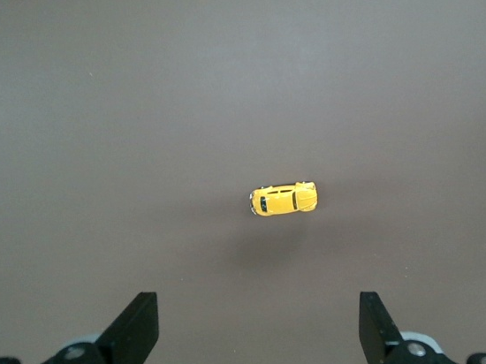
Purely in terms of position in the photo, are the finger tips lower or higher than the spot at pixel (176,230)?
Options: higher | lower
lower
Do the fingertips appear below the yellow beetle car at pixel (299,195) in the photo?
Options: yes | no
yes
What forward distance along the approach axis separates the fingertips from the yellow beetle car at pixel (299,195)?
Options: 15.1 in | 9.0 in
15.1 in
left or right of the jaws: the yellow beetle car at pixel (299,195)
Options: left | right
right
